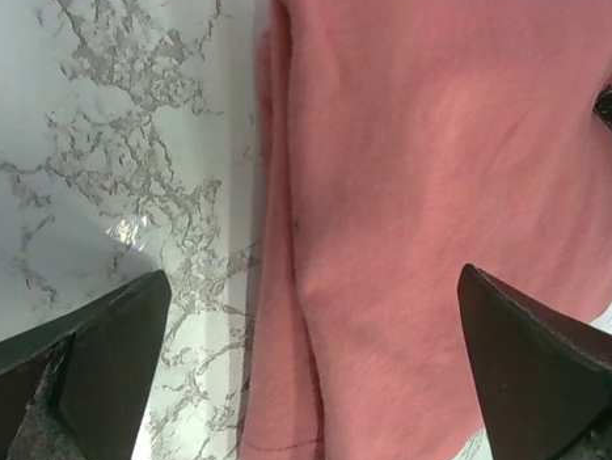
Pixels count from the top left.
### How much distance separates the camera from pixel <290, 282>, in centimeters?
16.4

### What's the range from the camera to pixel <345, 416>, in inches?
7.4

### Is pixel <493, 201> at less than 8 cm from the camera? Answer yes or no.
no

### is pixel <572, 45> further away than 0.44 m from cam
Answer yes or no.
no

